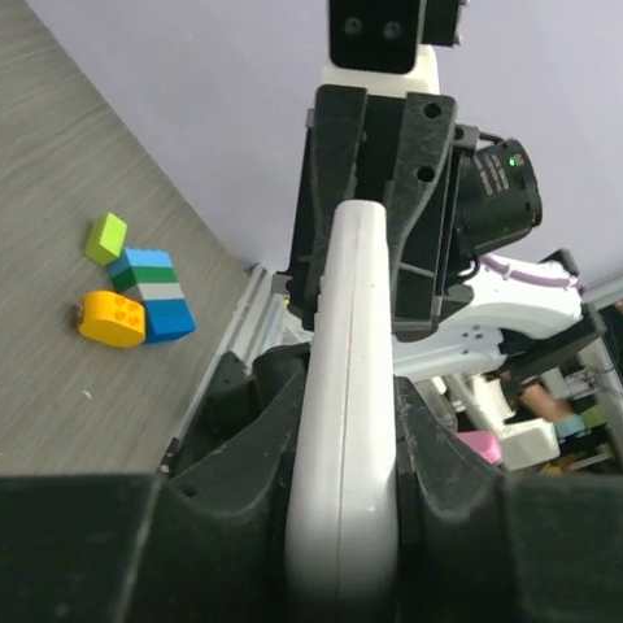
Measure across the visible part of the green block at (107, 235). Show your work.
True span: about 5.6 cm
Endpoints: (97, 262), (116, 215)
Span in the image = sqrt((116 - 97)^2 + (262 - 215)^2) = 51 px
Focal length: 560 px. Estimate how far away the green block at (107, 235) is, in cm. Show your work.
Distance from the camera = focal length * true span / span in the image = 560 * 5.6 / 51 = 61.5 cm
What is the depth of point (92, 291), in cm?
56.6
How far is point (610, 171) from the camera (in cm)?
75.1
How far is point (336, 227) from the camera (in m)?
0.151
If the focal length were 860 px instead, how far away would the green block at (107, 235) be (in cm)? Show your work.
Distance from the camera = focal length * true span / span in the image = 860 * 5.6 / 51 = 94.4 cm
